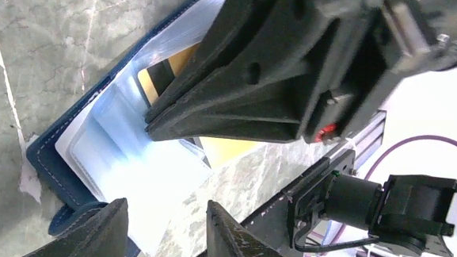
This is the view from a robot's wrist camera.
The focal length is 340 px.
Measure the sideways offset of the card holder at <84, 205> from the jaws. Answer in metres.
Left 0.044 metres
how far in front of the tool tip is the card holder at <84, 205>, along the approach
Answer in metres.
Approx. 0.015 metres
